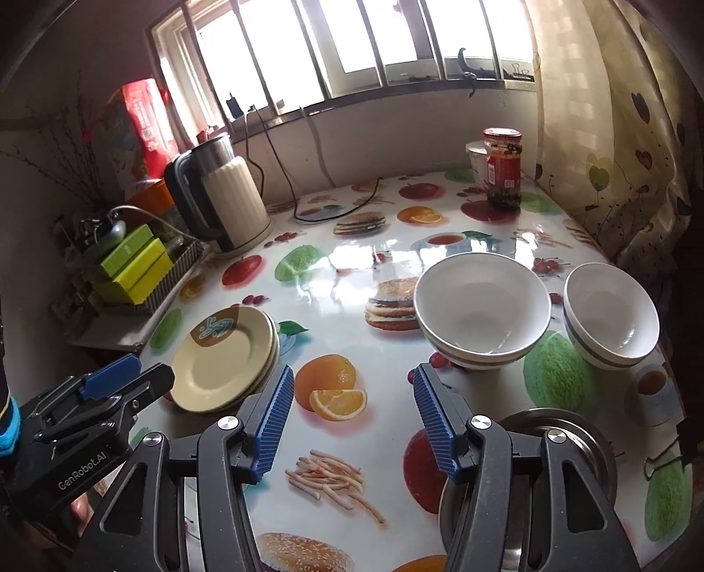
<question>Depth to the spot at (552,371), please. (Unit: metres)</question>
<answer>0.193</answer>
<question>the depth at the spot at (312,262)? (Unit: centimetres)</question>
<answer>41.2</answer>
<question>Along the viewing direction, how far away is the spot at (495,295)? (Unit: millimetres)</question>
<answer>210</answer>
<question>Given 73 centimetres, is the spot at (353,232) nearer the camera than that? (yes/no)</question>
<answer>Yes</answer>
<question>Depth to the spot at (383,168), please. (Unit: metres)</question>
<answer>0.612</answer>
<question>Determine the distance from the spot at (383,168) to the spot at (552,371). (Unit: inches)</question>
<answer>22.9</answer>
